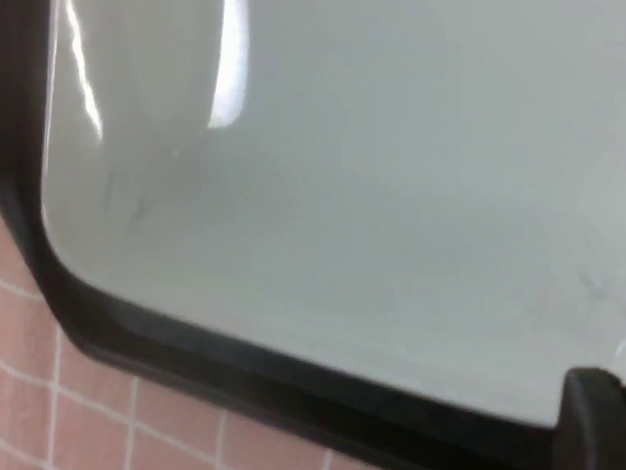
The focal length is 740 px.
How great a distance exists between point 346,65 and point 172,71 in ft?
0.24

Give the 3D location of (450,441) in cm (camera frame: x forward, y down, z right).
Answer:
(23.4, 6.6, 4.4)

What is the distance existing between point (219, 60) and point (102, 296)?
108mm

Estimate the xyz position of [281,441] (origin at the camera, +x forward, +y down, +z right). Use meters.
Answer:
(0.273, 0.076, -0.011)

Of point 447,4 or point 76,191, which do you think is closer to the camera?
point 447,4

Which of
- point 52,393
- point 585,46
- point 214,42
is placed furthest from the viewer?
point 52,393

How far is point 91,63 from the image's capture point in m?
0.29

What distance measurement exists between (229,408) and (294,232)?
71 mm

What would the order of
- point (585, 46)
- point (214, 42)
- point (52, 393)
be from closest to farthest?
1. point (585, 46)
2. point (214, 42)
3. point (52, 393)

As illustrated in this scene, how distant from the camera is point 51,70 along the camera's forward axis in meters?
0.29

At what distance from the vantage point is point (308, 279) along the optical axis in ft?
0.85

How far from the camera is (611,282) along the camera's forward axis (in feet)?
0.66

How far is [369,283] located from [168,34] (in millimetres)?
120

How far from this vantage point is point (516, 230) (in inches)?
8.46

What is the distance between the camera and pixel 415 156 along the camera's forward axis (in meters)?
0.23

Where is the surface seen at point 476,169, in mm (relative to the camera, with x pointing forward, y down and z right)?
(220, -20, 49)

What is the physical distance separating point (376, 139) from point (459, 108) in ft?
0.10

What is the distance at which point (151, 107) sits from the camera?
0.29 meters

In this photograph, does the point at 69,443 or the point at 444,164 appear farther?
the point at 69,443

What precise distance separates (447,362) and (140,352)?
13.1cm

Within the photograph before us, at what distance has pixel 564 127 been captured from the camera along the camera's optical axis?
20.3 centimetres

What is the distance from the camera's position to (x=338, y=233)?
250 millimetres

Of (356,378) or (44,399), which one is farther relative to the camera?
(44,399)
